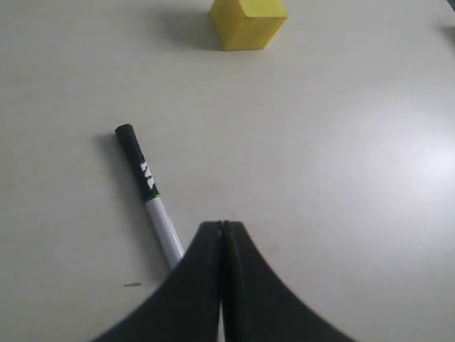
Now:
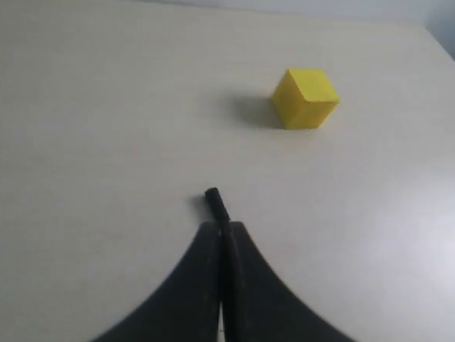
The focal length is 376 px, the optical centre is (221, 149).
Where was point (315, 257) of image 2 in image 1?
[244, 200]
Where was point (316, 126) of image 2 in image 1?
[261, 46]
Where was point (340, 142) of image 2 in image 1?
[288, 66]
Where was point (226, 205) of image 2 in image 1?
[143, 145]
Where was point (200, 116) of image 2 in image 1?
[116, 34]
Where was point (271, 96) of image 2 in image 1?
[209, 10]
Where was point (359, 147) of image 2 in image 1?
[309, 73]
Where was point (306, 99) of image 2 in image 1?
[246, 14]
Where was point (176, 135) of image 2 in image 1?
[83, 58]
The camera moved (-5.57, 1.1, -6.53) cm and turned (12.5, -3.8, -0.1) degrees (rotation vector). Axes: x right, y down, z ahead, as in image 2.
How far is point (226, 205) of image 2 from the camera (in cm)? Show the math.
Same point in image 1: (143, 145)
Lens distortion: small
With the camera's turn undone = (143, 145) rotated by (-12.5, 3.8, 0.1) degrees = (167, 228)
Shift in x = 167 - 226 = -59 px
Pixels from centre = 167 - 221 = -54 px
Depth = (focal length * move right - pixels from centre * move ahead) / shift = (376 * (-5.57) - (-54) * (-6.53)) / (-59) = (-2094.32 - 352.62) / (-59) = -2446.94 / (-59) = 41.5 cm
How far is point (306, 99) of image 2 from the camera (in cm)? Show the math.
Same point in image 1: (246, 14)
Lens distortion: small
With the camera's turn undone = (246, 14) rotated by (-12.5, 3.8, 0.1) degrees = (270, 101)
Shift in x = 270 - 306 = -36 px
Pixels from centre = 270 - 221 = 49 px
Depth = (focal length * move right - pixels from centre * move ahead) / shift = (376 * (-5.57) - 49 * (-6.53)) / (-36) = (-2094.32 - (-319.97)) / (-36) = -1774.35 / (-36) = 49.3 cm
